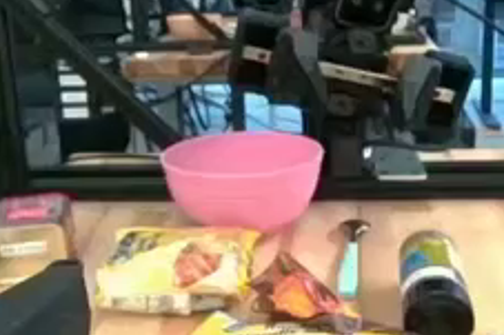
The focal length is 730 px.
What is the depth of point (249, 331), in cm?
41.9
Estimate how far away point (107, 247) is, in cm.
65.0
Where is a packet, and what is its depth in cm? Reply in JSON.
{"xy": [176, 269], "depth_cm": 51.9}
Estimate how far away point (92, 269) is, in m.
0.608
